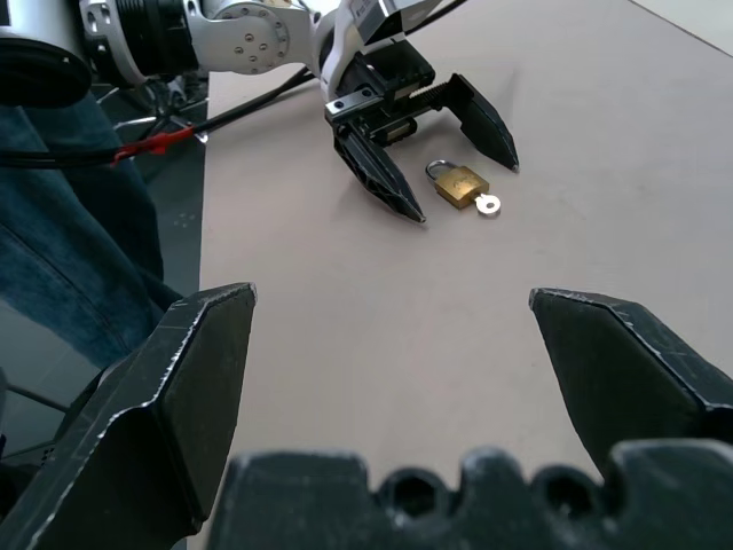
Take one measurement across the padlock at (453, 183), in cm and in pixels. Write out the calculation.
Actual size ≈ 2.6 cm
Edges: (442, 198), (467, 167)
Size in the image = sqrt((467 - 442)^2 + (198 - 167)^2) = 40 px
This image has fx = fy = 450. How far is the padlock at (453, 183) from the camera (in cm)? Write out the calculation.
Distance from the camera = focal length * actual size / size in the image = 450 * 2.6 / 40 = 29.2 cm
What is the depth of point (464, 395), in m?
0.195
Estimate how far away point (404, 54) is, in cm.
27.5
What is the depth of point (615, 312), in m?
0.074
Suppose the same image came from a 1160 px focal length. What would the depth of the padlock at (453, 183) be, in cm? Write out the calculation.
Distance from the camera = focal length * actual size / size in the image = 1160 * 2.6 / 40 = 75.4 cm
